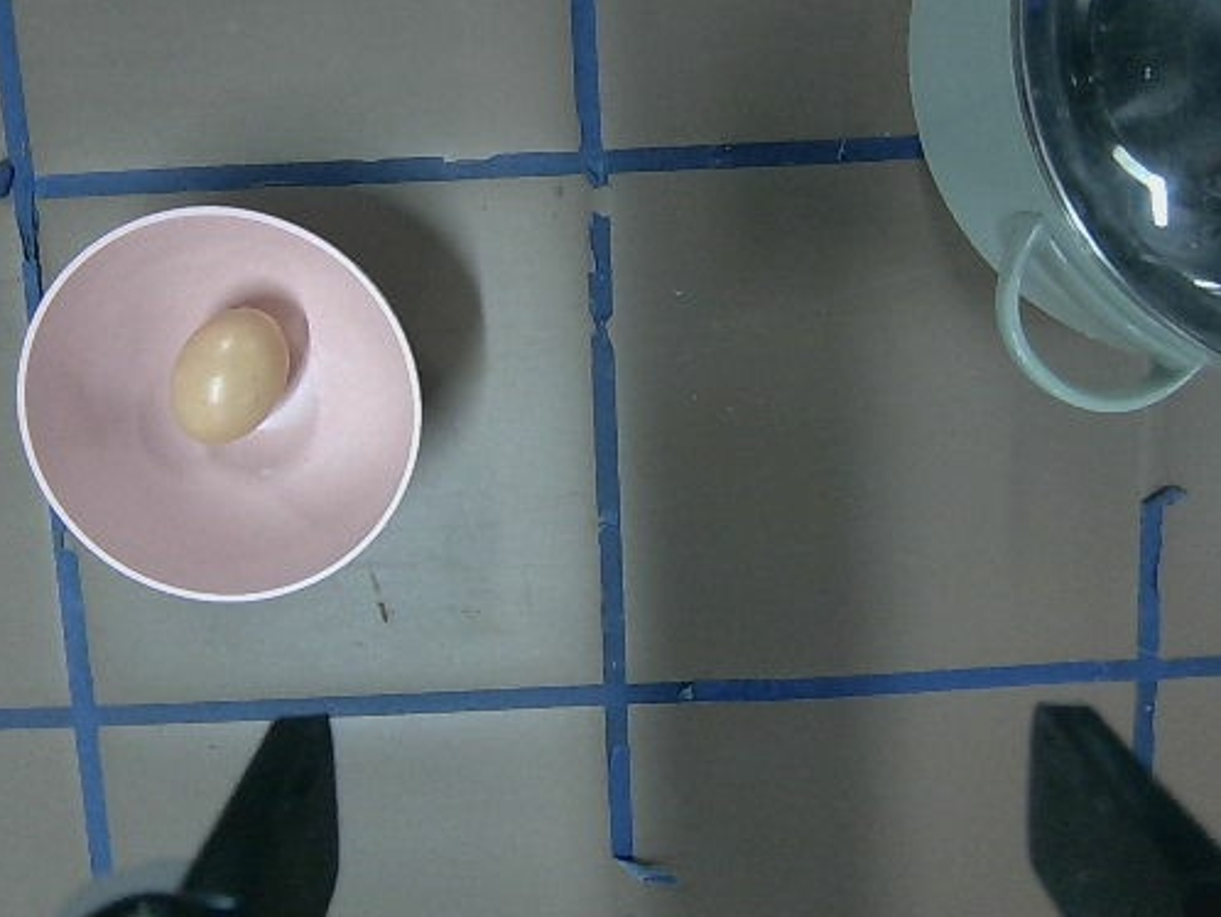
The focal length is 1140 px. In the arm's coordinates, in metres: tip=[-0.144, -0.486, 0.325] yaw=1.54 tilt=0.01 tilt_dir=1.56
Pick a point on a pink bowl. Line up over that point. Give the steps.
Pink bowl: pixel (261, 513)
Where the gripper would land: (611, 380)
Error right in the picture ≈ -0.147 m
Error up in the picture ≈ -0.050 m
Picture right, in the arm's axes = (cos(yaw), sin(yaw)) = (cos(1.54), sin(1.54)) = (0.031, 1.000)
Picture up, in the arm's axes = (-sin(yaw), cos(yaw)) = (-1.000, 0.031)
Move = error right · picture right + error up · picture up = -0.147 · (0.031, 1.000) + (-0.050) · (-1.000, 0.031) = (0.045, -0.149) m
New position = tip + move = (-0.144, -0.486) + (0.045, -0.149) = (-0.099, -0.635) m
Length of the move = √(0.045² + (-0.149)²) = 0.156 m
Lined up already (within 0.02 m)? 0.156 ≥ 0.02, so no
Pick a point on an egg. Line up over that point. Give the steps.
Egg: pixel (231, 364)
Where the gripper would land: (611, 380)
Error right in the picture ≈ -0.150 m
Error up in the picture ≈ 0.015 m
Picture right, in the arm's axes = (cos(yaw), sin(yaw)) = (cos(1.54), sin(1.54)) = (0.031, 1.000)
Picture up, in the arm's axes = (-sin(yaw), cos(yaw)) = (-1.000, 0.031)
Move = error right · picture right + error up · picture up = -0.150 · (0.031, 1.000) + 0.015 · (-1.000, 0.031) = (-0.020, -0.150) m
New position = tip + move = (-0.144, -0.486) + (-0.020, -0.150) = (-0.164, -0.636) m
Length of the move = √((-0.020)² + (-0.150)²) = 0.151 m
Lined up already (within 0.02 m)? 0.151 ≥ 0.02, so no
